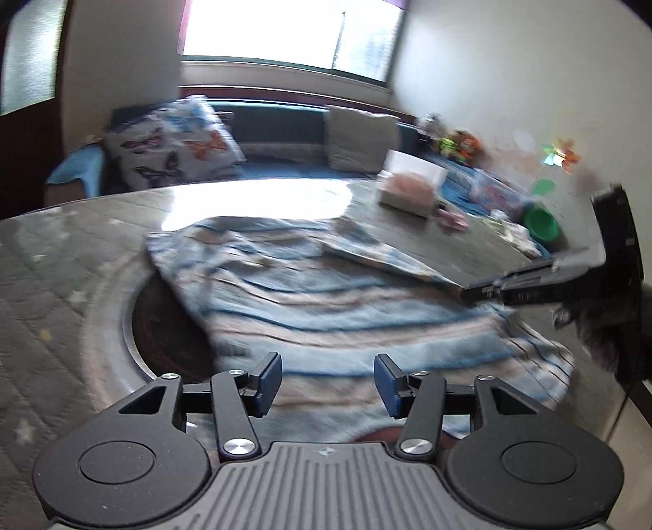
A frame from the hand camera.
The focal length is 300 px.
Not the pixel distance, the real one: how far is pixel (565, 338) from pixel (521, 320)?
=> 102 millimetres
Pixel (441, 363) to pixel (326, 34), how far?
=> 3030 millimetres
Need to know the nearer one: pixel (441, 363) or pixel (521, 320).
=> pixel (441, 363)
